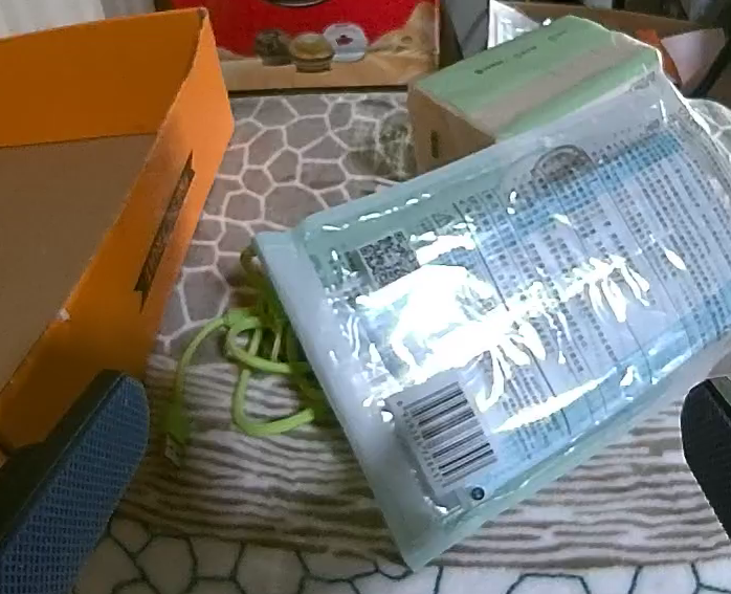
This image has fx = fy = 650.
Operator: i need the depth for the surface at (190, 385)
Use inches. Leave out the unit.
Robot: 12.2
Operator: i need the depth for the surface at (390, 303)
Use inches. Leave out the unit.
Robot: 9.8
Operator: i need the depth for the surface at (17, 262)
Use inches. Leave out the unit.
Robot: 14.7
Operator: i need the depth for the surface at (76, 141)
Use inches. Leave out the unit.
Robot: 17.8
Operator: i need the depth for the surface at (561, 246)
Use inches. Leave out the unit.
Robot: 10.1
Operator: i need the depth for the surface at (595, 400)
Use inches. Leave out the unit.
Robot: 9.6
